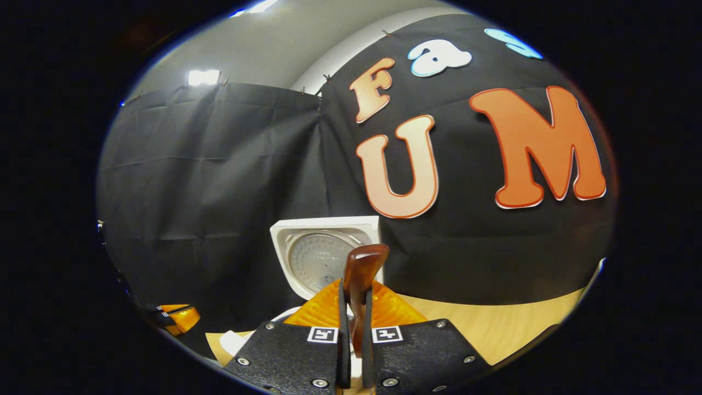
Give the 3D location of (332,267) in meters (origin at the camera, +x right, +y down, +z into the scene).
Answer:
(-0.036, 0.129, 0.288)

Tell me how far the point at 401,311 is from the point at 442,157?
0.389 meters

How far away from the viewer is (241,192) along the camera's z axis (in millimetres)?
734

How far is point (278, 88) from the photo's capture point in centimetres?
84.6

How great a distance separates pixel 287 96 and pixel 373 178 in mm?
902

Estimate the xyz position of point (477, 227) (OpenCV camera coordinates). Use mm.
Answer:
(277, 63, 320)

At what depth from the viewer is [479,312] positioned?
0.304 metres

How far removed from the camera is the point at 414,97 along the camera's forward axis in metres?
0.398

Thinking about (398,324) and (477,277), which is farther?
(477,277)

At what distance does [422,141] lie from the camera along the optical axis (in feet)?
1.322

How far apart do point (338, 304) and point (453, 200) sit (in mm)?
368

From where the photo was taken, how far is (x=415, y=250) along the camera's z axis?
1.544 feet

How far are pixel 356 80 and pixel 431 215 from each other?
0.698 metres

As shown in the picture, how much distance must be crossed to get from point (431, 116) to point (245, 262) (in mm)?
1031

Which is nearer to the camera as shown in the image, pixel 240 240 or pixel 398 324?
pixel 398 324

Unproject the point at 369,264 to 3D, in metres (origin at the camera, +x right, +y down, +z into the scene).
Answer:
(0.010, 0.043, 0.103)

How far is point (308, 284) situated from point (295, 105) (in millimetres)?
1122

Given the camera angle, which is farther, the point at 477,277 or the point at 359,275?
the point at 477,277

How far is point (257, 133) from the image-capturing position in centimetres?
78.7

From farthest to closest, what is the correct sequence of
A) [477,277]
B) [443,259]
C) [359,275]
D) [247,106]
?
1. [247,106]
2. [443,259]
3. [477,277]
4. [359,275]

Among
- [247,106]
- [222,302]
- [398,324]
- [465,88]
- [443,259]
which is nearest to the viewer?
[398,324]

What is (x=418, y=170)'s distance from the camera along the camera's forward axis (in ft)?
1.409

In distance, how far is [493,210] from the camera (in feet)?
0.933
